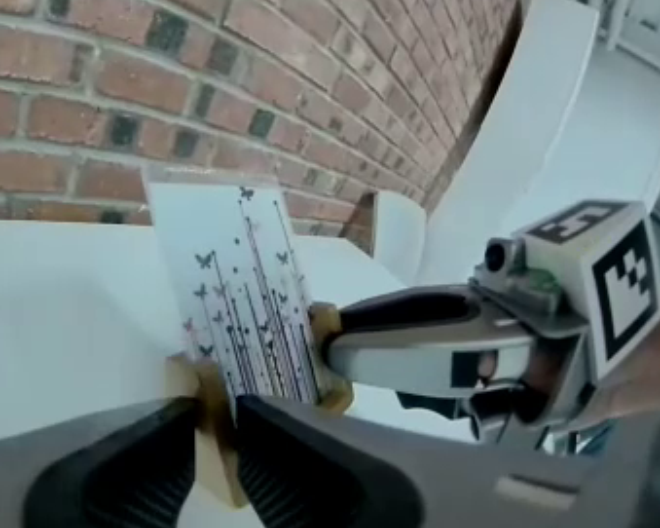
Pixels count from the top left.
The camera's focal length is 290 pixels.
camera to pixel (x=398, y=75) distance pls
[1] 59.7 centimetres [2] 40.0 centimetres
1
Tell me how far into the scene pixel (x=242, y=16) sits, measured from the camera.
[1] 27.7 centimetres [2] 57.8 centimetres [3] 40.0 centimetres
1
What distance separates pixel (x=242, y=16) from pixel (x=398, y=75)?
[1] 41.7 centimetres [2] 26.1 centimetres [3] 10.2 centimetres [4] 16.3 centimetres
1
